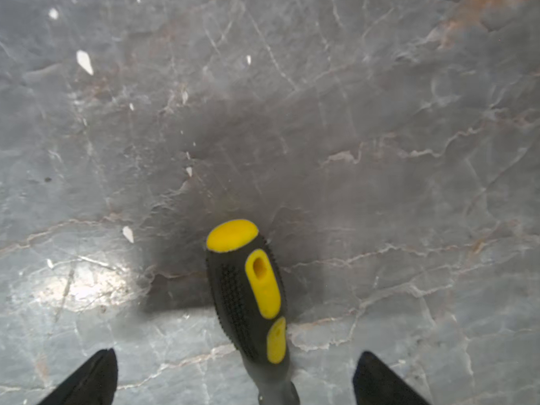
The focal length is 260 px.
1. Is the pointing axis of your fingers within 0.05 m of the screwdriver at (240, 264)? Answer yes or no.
Yes.
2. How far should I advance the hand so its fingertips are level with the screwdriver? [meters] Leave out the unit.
0.007
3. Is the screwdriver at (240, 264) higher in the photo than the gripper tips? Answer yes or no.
Yes.
